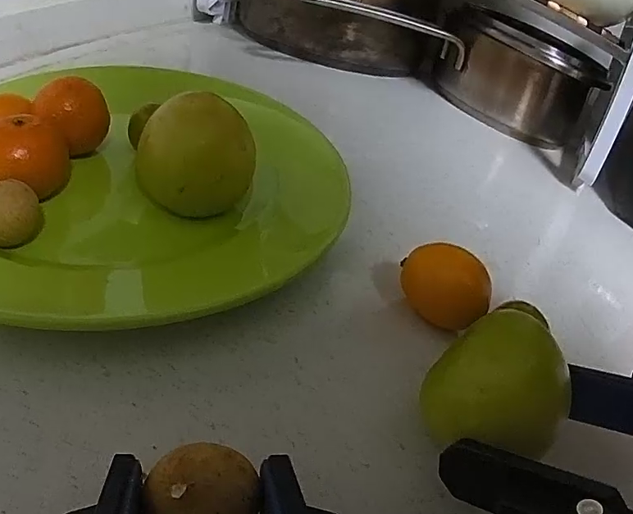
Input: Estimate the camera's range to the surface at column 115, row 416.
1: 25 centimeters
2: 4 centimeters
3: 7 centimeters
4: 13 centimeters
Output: 4
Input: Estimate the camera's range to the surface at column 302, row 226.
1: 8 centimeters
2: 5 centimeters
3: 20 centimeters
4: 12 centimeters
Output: 3
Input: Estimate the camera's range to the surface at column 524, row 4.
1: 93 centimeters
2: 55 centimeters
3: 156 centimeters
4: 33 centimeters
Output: 4
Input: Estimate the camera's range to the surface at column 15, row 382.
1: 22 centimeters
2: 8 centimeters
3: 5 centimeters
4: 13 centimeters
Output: 4
